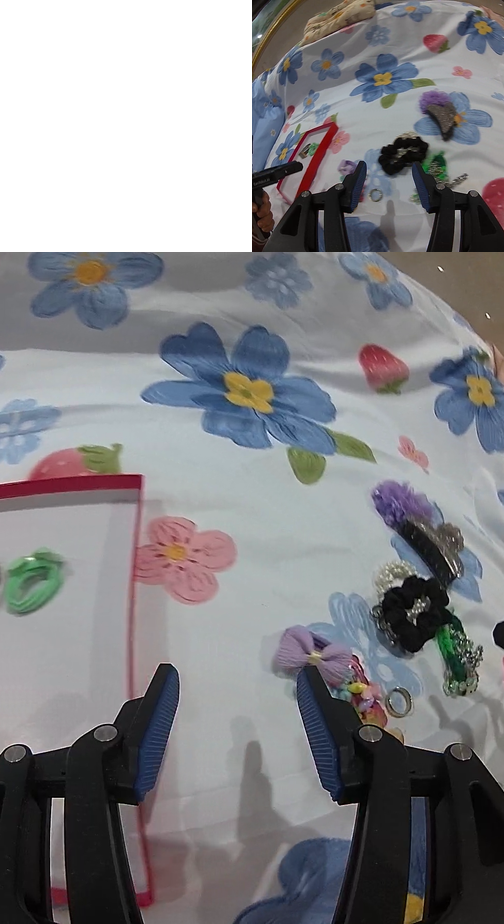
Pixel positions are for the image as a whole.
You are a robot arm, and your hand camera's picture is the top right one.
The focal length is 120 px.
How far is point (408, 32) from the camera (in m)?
0.371
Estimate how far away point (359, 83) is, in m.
0.489
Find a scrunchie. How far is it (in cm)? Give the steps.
Pixel: (402, 155)
Edges: (379, 164), (425, 142)
Span in the image = sqrt((425 - 379)**2 + (164 - 142)**2) = 51 px
True span ~ 8.9 cm
Distance = focal length * true span / span in the image = 120 * 8.9 / 51 = 20.9 cm
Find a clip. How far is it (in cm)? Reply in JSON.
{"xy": [445, 118], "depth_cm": 20.8}
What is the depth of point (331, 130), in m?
0.343
